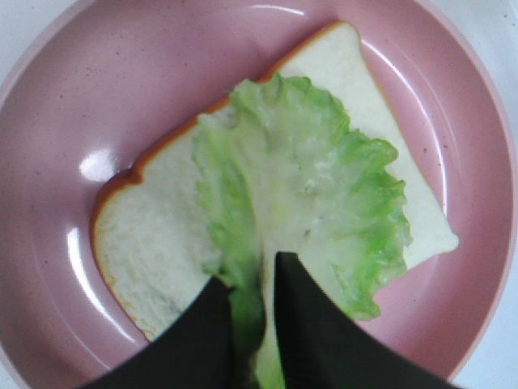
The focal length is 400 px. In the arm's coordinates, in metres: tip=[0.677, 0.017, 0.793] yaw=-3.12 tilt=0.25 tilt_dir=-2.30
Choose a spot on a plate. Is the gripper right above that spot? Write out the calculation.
Plate: at (117, 72)
Spot straight below the gripper: (232, 225)
Error right in the picture ≈ -0.045 m
Error up in the picture ≈ 0.063 m
Picture right, in the arm's axes = (cos(yaw), sin(yaw)) = (cos(-3.12), sin(-3.12)) = (-1.000, -0.022)
Picture up, in the arm's axes = (-sin(yaw), cos(yaw)) = (0.022, -1.000)
Move = error right × picture right + error up × picture up = -0.045 × (-1.000, -0.022) + 0.063 × (0.022, -1.000) = (0.046, -0.062) m
Goal = tip + move = (0.677, 0.017) + (0.046, -0.062) = (0.723, -0.045) m
Distance to move = √(0.046² + (-0.062)²) = 0.077 m
Lined up (within 0.02 m)? 0.077 ≥ 0.02, so no
